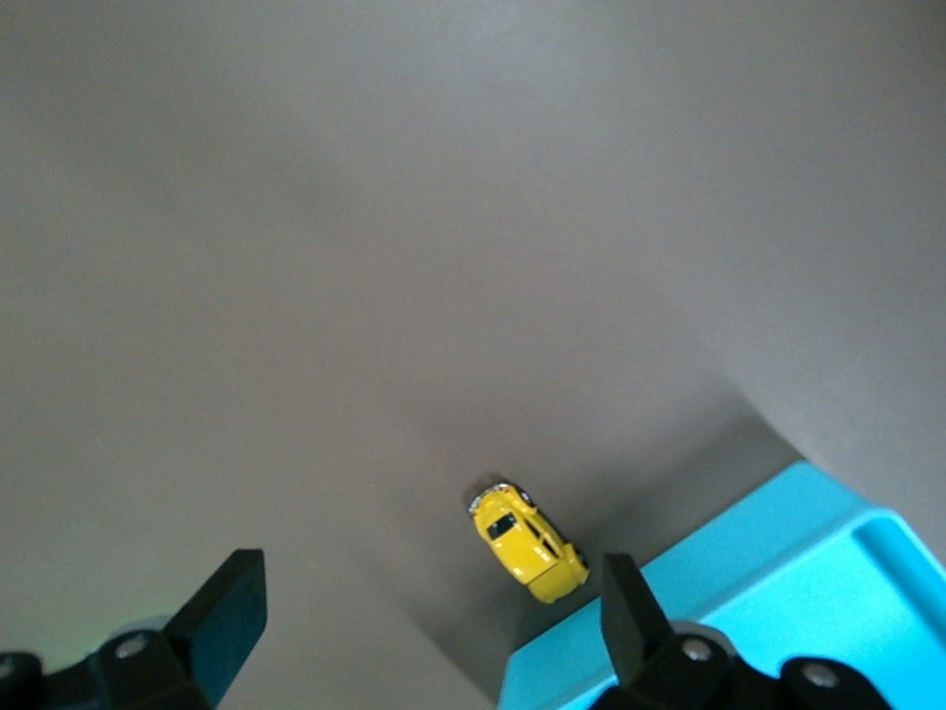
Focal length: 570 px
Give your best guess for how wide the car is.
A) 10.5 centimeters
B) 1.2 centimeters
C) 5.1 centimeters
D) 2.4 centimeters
C) 5.1 centimeters
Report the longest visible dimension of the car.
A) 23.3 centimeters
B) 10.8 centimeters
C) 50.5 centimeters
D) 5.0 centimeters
B) 10.8 centimeters
